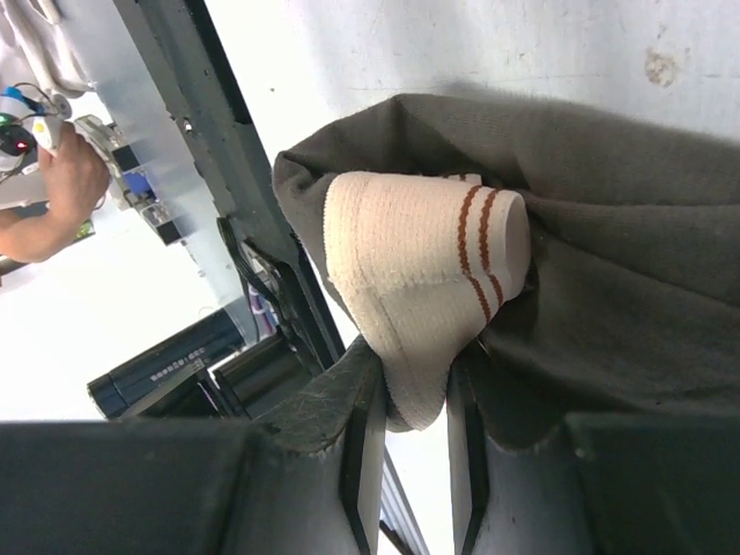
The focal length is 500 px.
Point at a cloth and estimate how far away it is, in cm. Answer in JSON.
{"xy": [720, 297], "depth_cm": 7.2}
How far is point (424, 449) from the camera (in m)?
0.286
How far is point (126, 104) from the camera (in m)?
0.498
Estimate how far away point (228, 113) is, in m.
0.256
